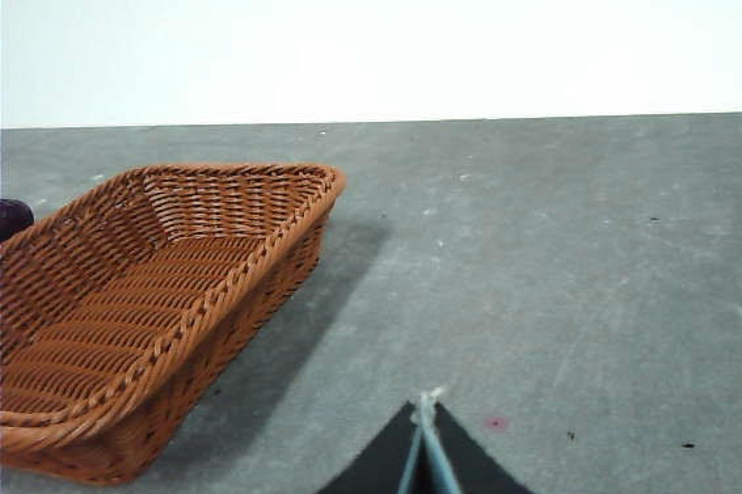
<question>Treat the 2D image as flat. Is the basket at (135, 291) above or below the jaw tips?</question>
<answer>Above.</answer>
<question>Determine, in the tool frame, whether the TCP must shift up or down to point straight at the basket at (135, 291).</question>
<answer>Down.</answer>
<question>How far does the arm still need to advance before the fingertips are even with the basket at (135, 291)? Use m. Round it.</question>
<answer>0.28 metres.</answer>
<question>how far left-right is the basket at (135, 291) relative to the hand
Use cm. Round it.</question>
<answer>Left 21 centimetres.</answer>
